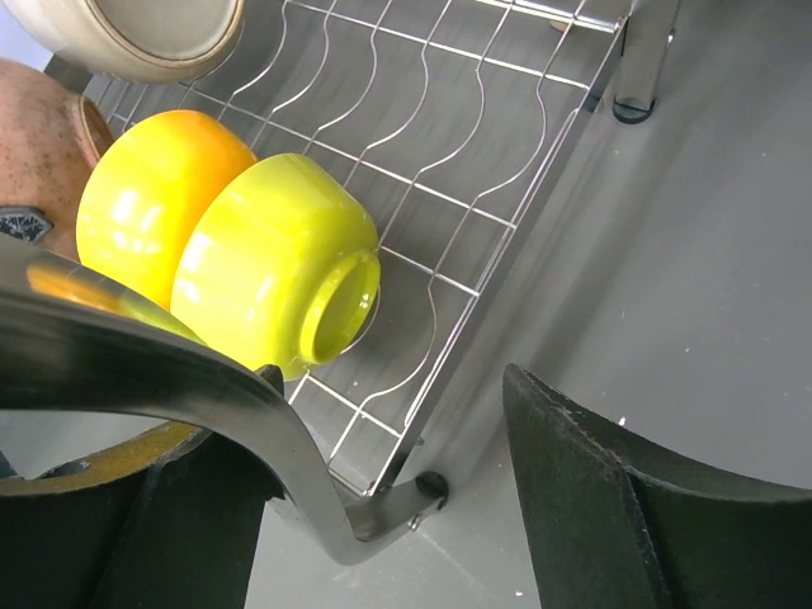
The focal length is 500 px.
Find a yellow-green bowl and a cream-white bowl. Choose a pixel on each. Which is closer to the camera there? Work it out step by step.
Yellow-green bowl: at (277, 278), depth ≈ 18.9 cm
Cream-white bowl: at (142, 41), depth ≈ 26.9 cm
Compare the depths: 18.9 < 26.9
Closer: yellow-green bowl
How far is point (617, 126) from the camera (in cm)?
29.8
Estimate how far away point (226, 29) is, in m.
0.303
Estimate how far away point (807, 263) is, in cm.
25.4
